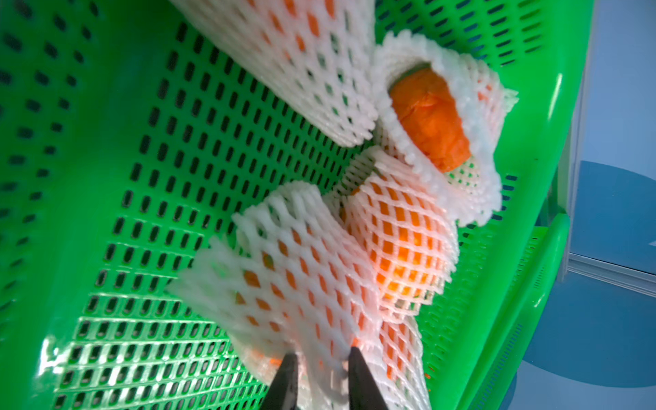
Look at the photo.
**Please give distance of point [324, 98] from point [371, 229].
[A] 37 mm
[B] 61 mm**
[B] 61 mm

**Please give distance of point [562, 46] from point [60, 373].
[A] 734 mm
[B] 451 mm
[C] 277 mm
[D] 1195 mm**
[C] 277 mm

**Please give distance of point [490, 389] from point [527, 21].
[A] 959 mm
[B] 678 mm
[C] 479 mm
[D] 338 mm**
[C] 479 mm

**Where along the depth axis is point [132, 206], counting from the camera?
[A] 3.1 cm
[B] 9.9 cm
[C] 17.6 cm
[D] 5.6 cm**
[B] 9.9 cm

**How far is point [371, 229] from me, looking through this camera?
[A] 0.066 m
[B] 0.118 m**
[B] 0.118 m

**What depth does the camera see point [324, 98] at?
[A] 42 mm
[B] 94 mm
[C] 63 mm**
[B] 94 mm

